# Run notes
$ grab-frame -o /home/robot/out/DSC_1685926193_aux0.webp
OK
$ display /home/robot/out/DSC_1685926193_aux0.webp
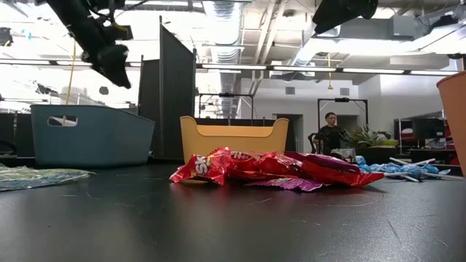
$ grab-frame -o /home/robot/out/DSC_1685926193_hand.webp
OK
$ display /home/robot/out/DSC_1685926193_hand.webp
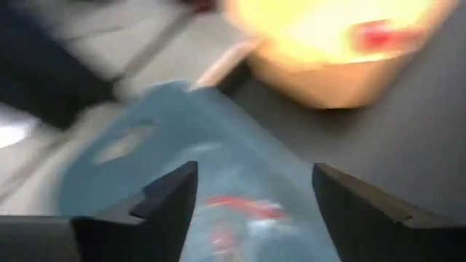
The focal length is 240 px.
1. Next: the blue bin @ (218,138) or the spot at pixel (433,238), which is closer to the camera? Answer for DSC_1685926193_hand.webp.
The closer one is the spot at pixel (433,238).
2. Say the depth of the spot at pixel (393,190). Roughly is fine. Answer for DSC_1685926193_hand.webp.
It's about 258 millimetres away.
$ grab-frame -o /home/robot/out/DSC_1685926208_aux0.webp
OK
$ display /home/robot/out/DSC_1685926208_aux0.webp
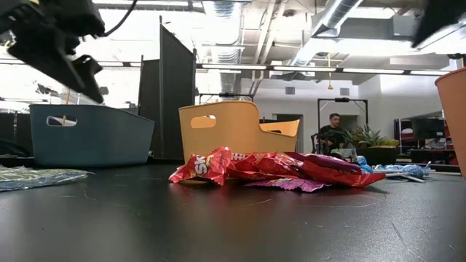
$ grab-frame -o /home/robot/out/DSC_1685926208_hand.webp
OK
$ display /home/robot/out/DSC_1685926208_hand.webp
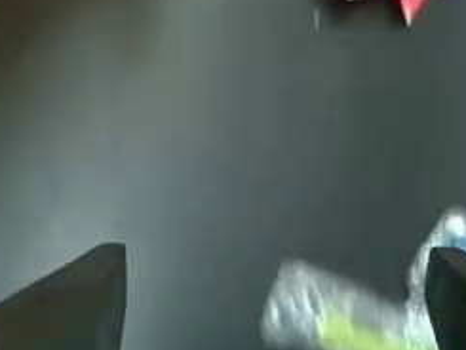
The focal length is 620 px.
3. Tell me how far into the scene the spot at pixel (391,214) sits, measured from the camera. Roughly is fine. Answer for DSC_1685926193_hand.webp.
Its depth is about 61 millimetres.
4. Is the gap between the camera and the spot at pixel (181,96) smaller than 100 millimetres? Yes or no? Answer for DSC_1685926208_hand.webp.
no
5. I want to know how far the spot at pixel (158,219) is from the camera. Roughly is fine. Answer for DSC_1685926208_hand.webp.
The depth is 224 millimetres.
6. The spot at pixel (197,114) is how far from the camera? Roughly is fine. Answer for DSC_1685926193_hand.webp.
Depth: 254 millimetres.
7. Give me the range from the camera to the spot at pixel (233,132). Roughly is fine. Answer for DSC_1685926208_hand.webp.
236 millimetres.
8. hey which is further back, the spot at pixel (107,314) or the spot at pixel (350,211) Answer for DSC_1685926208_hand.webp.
Probably the spot at pixel (350,211).
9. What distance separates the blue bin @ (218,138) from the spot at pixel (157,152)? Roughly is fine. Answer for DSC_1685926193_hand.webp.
approx 80 millimetres
